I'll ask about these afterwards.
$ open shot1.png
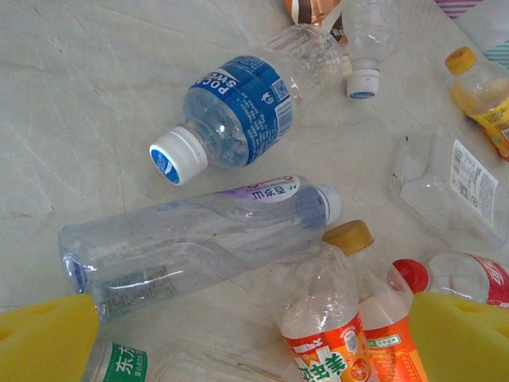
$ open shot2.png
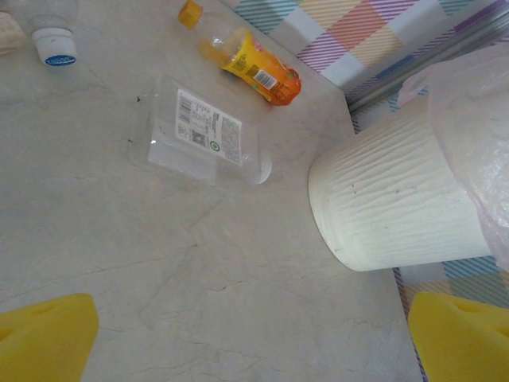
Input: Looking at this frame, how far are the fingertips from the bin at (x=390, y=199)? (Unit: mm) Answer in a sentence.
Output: The gap is 361 mm.
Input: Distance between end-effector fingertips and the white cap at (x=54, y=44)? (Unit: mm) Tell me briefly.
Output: Approximately 284 mm.
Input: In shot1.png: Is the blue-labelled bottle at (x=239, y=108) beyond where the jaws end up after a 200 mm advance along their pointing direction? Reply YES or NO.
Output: NO
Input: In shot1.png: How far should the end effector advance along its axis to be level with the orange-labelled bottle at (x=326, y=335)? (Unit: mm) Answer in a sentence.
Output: The orange-labelled bottle at (x=326, y=335) is 70 mm ahead.
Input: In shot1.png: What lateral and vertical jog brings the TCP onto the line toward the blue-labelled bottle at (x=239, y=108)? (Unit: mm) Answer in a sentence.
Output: The move is 6 mm left and 37 mm up.
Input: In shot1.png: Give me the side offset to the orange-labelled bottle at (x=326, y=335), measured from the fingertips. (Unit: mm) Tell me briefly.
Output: 48 mm right, approximately.
